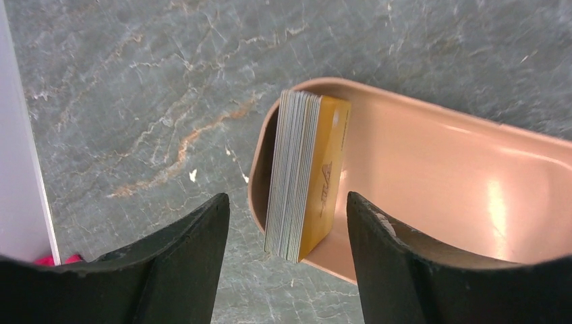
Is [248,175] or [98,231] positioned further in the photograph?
[98,231]

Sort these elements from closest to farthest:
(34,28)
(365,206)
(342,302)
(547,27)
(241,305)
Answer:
1. (365,206)
2. (547,27)
3. (342,302)
4. (241,305)
5. (34,28)

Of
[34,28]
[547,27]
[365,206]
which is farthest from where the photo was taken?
[34,28]

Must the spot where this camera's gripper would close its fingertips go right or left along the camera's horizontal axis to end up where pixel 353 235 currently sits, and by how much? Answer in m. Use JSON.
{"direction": "right", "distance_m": 0.030}

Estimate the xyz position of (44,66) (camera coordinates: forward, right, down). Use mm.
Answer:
(271, -232, -91)

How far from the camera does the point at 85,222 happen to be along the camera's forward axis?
0.935 feet

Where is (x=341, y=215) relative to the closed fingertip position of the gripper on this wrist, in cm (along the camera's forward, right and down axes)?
(4.4, 3.6, 1.6)

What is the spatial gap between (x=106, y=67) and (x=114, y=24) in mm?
35

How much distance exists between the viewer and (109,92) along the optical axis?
250 millimetres

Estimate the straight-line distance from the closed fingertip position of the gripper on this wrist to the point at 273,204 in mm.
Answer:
9

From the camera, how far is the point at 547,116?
153mm

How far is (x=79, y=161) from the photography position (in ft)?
0.900

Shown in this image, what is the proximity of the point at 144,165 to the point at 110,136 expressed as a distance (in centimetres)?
4.4

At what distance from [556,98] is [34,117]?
416 millimetres

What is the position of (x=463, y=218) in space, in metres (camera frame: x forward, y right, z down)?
(0.169, 0.101, 0.032)

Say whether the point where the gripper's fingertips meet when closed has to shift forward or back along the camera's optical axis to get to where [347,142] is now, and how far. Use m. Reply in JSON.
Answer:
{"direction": "forward", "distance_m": 0.036}

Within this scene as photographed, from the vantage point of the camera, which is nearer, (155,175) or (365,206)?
(365,206)

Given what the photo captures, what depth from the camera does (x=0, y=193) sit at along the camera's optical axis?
31.9 centimetres

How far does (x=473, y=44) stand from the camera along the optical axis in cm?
15.9

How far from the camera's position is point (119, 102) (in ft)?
0.812

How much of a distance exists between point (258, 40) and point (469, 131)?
14.3cm

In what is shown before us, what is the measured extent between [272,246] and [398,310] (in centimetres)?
8.9

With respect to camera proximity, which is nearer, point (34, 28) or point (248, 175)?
point (248, 175)

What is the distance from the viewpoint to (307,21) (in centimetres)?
18.6

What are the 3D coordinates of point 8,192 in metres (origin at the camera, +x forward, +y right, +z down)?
(0.324, -0.316, 0.033)

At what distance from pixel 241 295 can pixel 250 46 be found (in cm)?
19.1

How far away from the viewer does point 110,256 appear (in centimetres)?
7.4
